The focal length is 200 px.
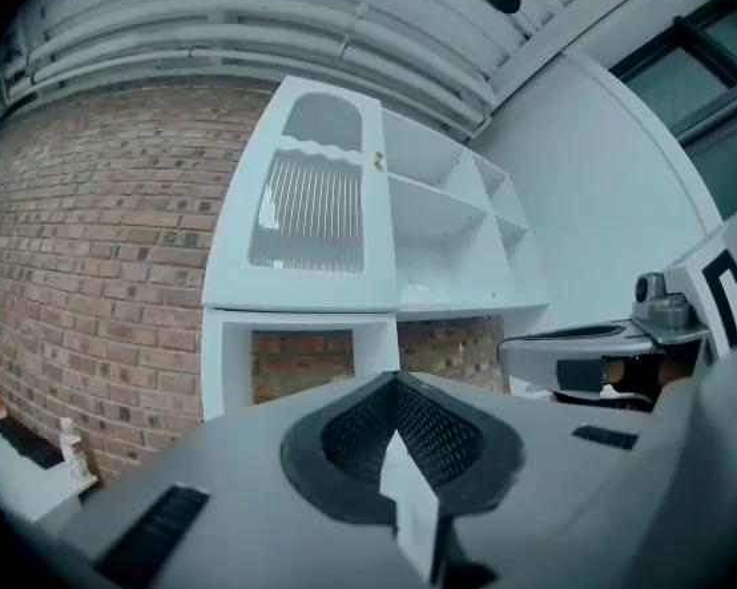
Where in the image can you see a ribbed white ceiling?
[226, 5]

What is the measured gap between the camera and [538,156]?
77.4cm

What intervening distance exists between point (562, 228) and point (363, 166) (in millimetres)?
1060

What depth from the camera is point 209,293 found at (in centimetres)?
23.9

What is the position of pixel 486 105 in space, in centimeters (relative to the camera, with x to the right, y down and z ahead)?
(73.9, -122.1, 83.7)

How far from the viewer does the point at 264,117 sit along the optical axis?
31.6 centimetres

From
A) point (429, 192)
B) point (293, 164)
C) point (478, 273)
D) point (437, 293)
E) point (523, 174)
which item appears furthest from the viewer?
point (523, 174)

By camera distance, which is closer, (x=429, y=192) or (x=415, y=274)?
(x=429, y=192)

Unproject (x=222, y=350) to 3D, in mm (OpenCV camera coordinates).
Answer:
(-200, 79, 246)

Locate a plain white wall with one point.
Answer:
(601, 218)

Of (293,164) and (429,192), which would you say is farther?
(429,192)

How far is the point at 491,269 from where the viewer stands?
55.4 cm

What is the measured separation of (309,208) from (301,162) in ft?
0.357

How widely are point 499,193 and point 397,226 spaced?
582 mm

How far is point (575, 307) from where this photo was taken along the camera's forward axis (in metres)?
0.682

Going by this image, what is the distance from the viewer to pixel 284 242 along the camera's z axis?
0.975 ft

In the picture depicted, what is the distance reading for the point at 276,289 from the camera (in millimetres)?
274

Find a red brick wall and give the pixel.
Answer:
(107,271)

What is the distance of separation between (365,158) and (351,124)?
0.140m

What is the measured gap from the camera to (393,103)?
92.1 cm
